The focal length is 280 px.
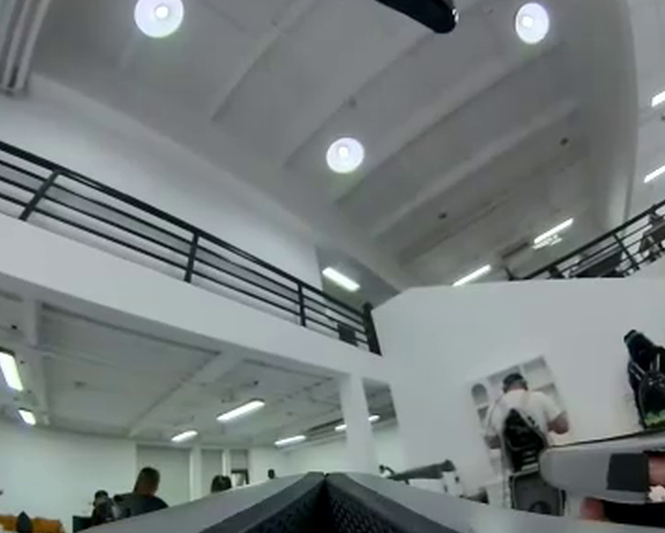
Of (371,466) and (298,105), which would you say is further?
(298,105)

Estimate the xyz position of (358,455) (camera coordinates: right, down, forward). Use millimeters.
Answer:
(315, 2065, 2637)

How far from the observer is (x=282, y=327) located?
268.5 centimetres

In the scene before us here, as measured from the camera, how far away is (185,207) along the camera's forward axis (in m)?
2.996

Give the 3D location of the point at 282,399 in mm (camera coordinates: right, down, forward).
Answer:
(-802, 2098, 4067)

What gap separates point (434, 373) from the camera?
330.8 cm

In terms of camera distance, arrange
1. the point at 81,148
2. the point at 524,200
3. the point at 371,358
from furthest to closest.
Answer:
the point at 524,200, the point at 371,358, the point at 81,148

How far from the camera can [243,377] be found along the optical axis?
323.3cm

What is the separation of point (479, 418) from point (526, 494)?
4.885ft

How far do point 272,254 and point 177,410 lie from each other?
115.96 inches

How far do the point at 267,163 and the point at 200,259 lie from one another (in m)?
2.589

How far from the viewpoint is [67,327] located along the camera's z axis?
1868 mm

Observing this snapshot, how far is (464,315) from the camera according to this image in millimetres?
3395

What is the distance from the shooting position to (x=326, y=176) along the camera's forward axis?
5.366 meters

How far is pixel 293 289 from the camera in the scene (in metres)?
3.473

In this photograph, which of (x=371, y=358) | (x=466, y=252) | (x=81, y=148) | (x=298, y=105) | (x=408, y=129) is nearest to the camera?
(x=81, y=148)

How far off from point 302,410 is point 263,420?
2.644ft

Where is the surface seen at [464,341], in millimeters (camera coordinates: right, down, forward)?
(1651, 878, 3231)

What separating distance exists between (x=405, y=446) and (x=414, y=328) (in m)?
1.629

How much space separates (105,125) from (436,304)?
4.697 m

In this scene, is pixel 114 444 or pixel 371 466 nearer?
pixel 371 466

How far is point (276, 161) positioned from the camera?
4.845m

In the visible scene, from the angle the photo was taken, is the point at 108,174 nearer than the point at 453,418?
Yes
